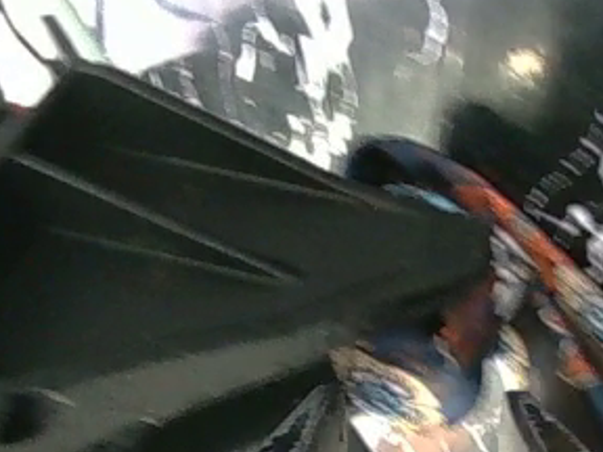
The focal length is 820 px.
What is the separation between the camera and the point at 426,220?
0.146 m

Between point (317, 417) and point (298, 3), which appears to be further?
point (298, 3)

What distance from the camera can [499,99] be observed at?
136 mm

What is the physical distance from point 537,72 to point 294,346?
5.7 cm

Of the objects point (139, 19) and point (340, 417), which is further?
point (139, 19)

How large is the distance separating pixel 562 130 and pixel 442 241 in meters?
0.031

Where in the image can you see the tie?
[601, 337]

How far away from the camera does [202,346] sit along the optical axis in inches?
4.91

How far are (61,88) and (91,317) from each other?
40 millimetres

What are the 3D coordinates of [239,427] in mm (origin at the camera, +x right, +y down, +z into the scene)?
(-11, 38, 154)

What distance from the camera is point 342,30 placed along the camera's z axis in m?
0.182

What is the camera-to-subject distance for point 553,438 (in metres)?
0.111

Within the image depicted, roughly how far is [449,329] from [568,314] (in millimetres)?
23

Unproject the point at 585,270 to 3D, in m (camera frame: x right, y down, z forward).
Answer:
(0.047, 0.007, 0.130)

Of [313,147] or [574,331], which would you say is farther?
[313,147]

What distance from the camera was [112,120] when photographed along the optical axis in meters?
0.154

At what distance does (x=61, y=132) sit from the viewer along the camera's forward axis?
149 millimetres

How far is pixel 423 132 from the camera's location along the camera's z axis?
0.540 ft
